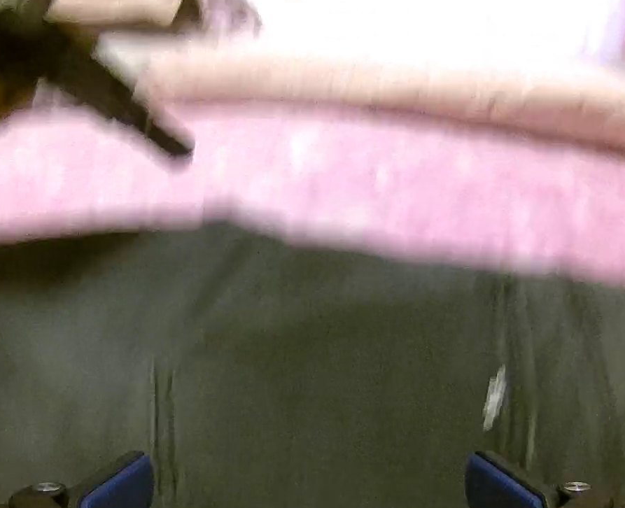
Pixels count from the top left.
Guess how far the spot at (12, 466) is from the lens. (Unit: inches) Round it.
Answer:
7in
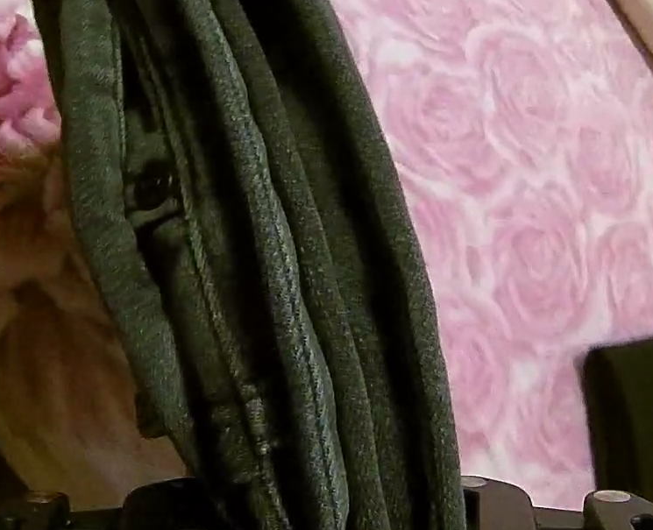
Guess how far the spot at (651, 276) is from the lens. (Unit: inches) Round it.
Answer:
25in
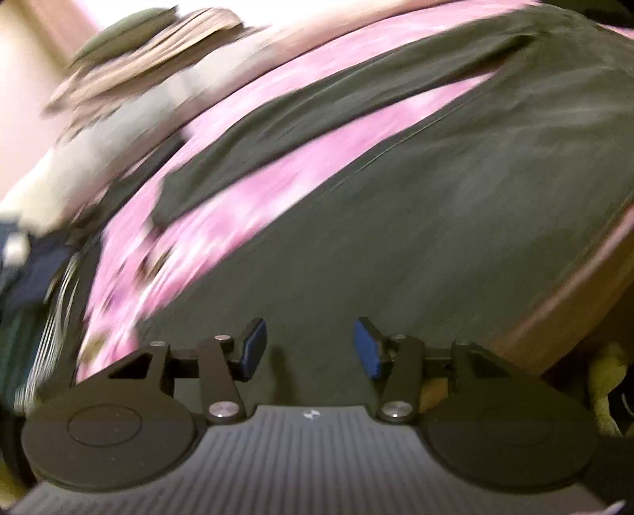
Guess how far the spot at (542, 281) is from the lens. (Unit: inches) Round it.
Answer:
5in
